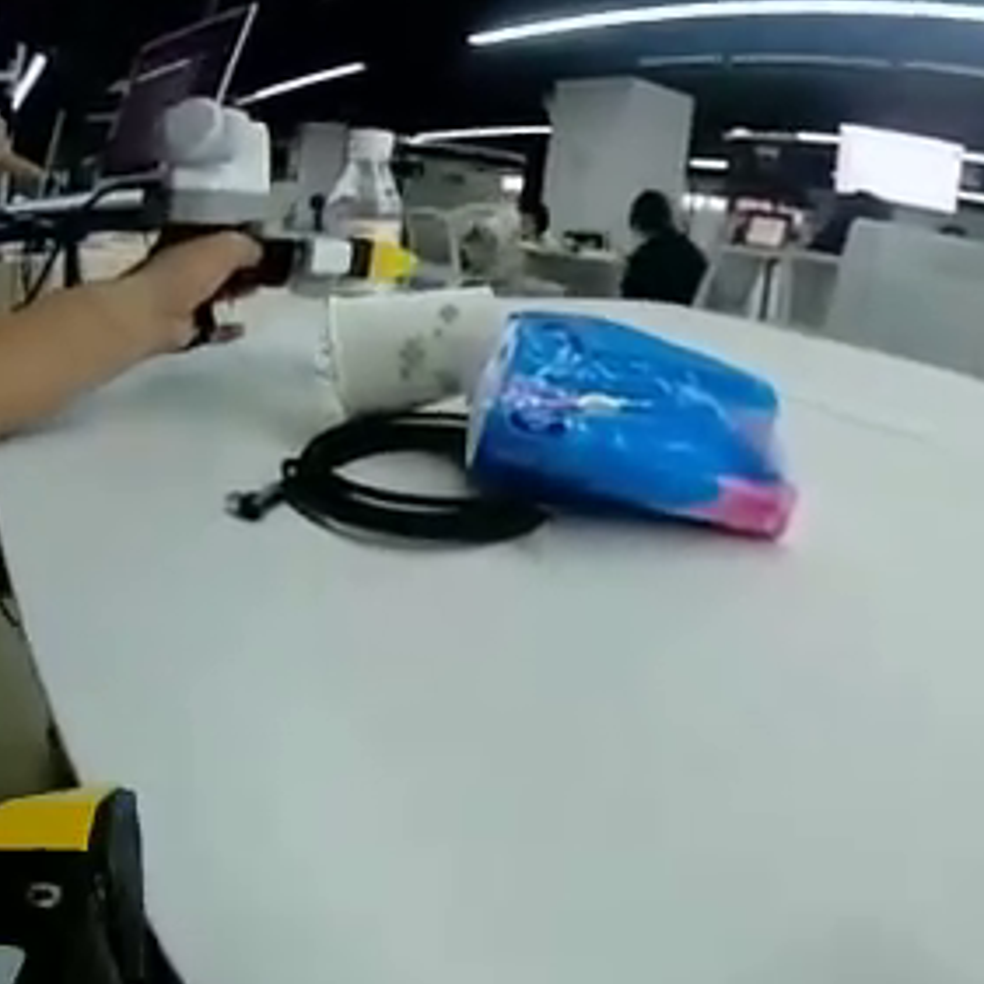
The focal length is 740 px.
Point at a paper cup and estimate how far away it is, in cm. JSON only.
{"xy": [404, 351], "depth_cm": 36.0}
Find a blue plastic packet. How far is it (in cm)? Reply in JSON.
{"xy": [590, 407], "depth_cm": 30.3}
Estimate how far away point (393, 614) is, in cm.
22.5
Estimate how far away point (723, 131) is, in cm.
518.7
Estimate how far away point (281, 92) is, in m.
5.166
